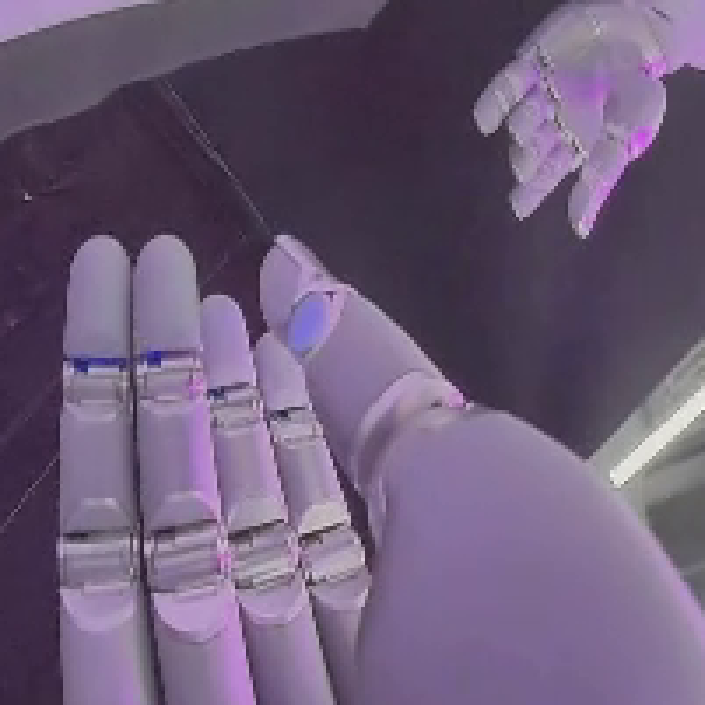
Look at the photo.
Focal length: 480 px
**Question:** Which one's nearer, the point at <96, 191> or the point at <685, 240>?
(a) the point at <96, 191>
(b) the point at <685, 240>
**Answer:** (a) the point at <96, 191>

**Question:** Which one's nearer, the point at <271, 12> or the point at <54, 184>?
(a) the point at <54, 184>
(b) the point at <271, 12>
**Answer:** (b) the point at <271, 12>

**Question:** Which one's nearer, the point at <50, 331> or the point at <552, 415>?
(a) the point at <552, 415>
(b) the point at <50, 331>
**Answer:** (b) the point at <50, 331>

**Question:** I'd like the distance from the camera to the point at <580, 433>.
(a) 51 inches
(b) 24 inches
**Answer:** (a) 51 inches

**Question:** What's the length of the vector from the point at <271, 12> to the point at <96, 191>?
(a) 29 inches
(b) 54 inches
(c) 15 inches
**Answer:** (c) 15 inches

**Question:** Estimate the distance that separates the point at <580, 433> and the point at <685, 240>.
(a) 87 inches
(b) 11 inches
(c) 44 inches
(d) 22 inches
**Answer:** (d) 22 inches

